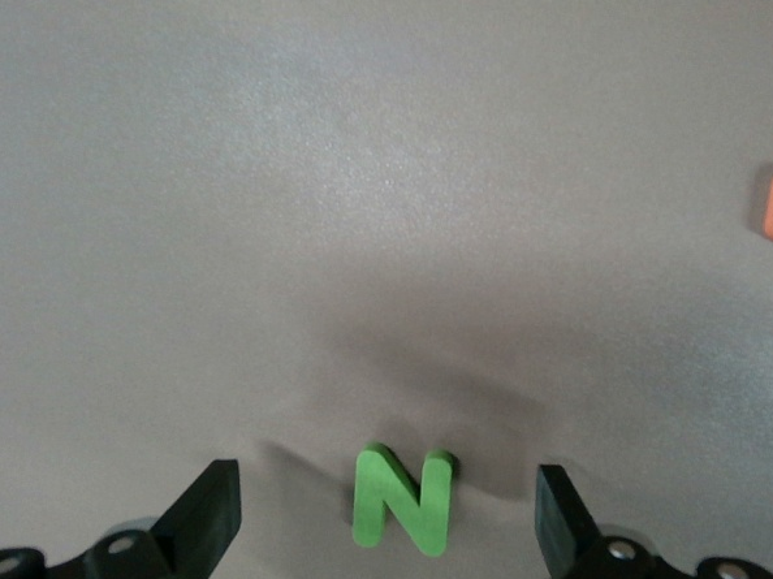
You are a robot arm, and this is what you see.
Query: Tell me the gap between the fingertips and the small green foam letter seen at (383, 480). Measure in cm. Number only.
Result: 1.2
